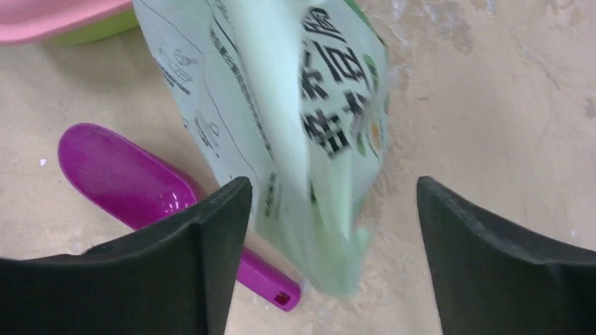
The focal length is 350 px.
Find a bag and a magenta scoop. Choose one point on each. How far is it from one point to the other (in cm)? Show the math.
Bag: at (267, 47), depth ≈ 11.5 cm
Magenta scoop: at (125, 179), depth ≈ 28.6 cm
Difference in the image plane ≈ 16.3 cm
Depth difference = 28.6 - 11.5 = 17.1 cm
Straight-line distance = sqrt(difference in the image plane^2 + depth difference^2) = sqrt(16.3^2 + 17.1^2) = 23.6 cm
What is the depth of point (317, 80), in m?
0.146
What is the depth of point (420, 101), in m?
0.355
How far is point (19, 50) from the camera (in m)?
0.314
